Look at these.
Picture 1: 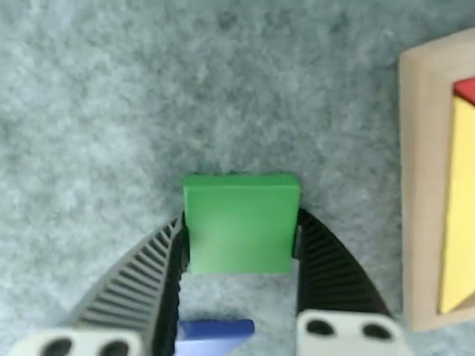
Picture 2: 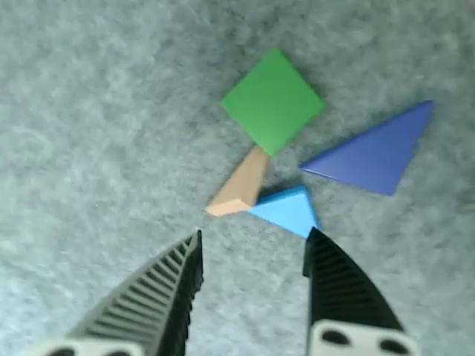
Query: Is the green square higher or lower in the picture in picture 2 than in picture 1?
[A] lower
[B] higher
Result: B
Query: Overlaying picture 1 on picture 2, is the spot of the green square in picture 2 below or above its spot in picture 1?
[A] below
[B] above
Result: B
